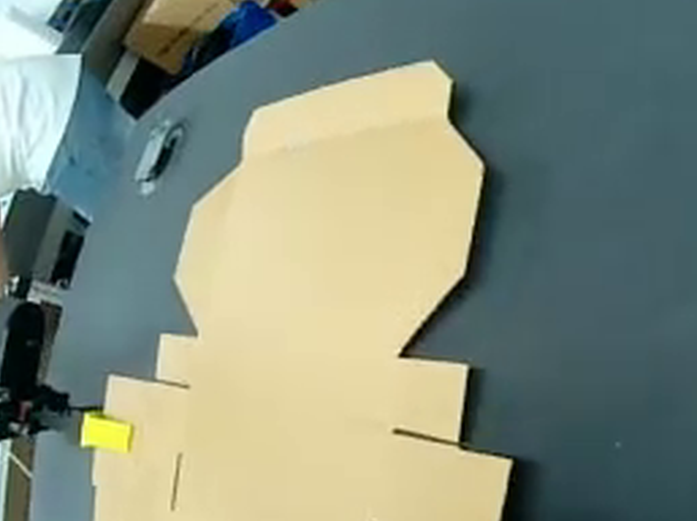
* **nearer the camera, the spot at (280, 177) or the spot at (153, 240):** The spot at (280, 177)
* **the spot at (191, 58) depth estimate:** 199.7 centimeters
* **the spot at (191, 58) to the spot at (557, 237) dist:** 202.0 centimeters
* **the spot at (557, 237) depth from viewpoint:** 26.0 centimeters
